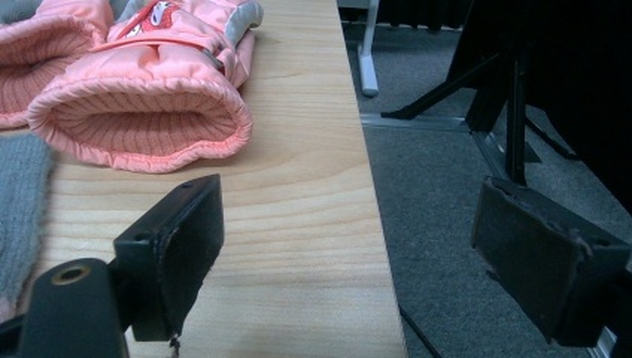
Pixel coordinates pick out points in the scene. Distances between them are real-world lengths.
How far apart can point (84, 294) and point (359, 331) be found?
93mm

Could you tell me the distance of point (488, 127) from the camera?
1252 millimetres

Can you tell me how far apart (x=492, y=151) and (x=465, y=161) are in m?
0.131

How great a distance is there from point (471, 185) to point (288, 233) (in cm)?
106.0

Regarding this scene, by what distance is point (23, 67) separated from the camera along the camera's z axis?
0.615ft

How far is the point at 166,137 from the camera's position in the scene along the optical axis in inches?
6.40

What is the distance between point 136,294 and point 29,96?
18.3cm

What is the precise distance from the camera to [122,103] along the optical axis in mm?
143

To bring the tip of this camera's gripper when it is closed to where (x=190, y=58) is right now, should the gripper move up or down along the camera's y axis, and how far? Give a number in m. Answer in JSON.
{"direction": "up", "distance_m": 0.061}

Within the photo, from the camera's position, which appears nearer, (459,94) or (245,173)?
(245,173)

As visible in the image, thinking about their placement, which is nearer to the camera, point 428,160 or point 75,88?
point 75,88

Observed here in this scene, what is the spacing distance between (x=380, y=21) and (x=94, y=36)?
7.134 ft

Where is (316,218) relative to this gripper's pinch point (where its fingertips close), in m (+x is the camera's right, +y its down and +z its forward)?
(-0.008, 0.013, 0.043)

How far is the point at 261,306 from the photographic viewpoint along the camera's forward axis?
12.4 centimetres

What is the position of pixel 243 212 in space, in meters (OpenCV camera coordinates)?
(-0.034, 0.016, 0.156)

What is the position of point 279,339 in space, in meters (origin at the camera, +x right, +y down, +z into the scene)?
(-0.013, 0.058, 0.116)

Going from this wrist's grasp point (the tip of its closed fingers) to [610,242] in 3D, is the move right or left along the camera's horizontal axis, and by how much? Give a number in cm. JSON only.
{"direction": "right", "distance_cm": 4.6}

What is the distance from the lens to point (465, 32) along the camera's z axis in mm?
1167

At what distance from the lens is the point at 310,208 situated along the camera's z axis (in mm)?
160

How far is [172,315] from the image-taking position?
0.219ft

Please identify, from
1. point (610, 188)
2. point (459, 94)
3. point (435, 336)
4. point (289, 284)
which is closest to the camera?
point (289, 284)

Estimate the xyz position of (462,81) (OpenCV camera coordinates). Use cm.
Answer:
(54.4, -35.9, 119.1)

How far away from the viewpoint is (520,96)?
1.058 metres

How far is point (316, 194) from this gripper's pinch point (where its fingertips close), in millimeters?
55

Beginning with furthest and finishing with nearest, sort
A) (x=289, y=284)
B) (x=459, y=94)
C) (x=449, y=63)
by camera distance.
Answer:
(x=449, y=63) → (x=459, y=94) → (x=289, y=284)

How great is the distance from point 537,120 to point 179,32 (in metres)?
1.552

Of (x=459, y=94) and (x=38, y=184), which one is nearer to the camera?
(x=38, y=184)
